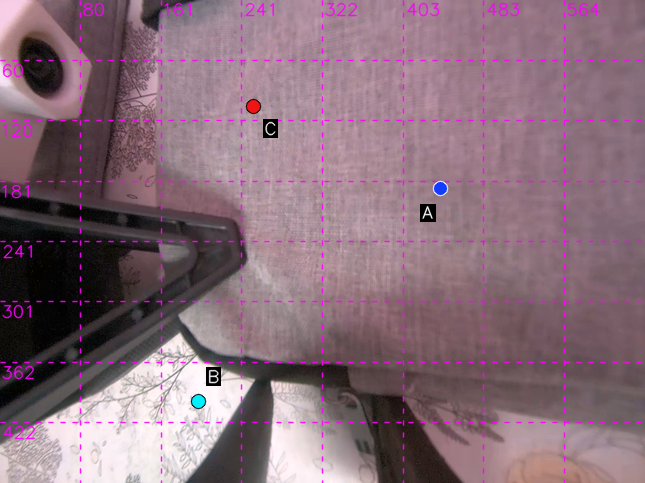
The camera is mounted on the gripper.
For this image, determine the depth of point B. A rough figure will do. Estimated at 13 centimeters.
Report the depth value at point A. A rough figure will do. It's about 7 centimeters away.
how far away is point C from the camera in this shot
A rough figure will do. About 9 centimeters.
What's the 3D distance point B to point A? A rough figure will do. About 13 centimeters apart.
